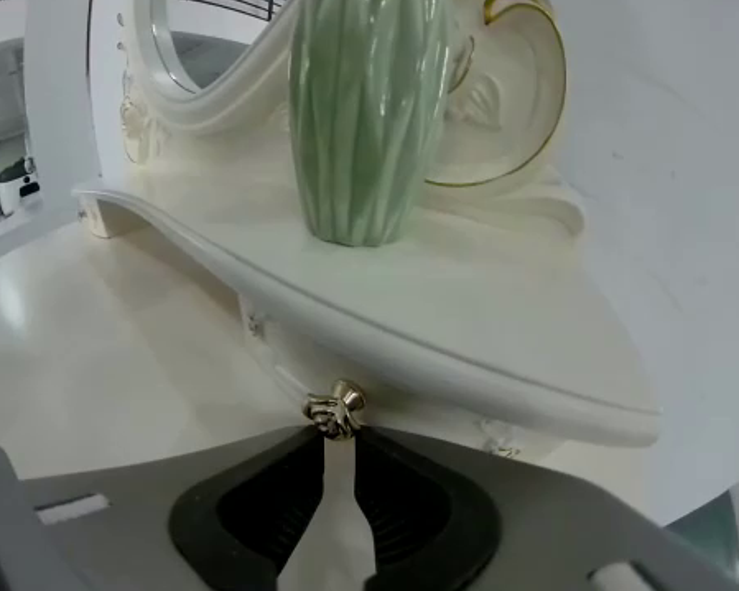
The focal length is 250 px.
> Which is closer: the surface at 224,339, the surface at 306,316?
The surface at 306,316.
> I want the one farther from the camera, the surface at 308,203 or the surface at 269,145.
The surface at 269,145.
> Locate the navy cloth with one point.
I'd need a view that shows the navy cloth, and this one doesn't.
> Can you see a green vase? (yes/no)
Yes.
